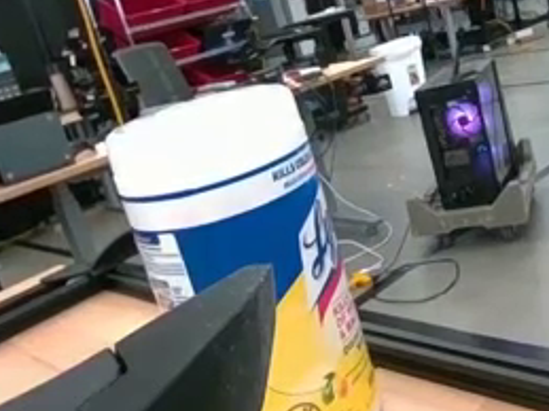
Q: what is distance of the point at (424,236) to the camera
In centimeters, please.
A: 284.8
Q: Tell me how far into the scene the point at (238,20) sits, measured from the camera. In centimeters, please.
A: 400.4
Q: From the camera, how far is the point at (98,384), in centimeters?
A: 7.0
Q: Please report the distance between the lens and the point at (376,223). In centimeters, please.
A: 307.4
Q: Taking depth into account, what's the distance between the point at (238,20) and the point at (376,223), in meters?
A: 1.626
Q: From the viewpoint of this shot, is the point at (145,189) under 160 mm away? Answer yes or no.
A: no
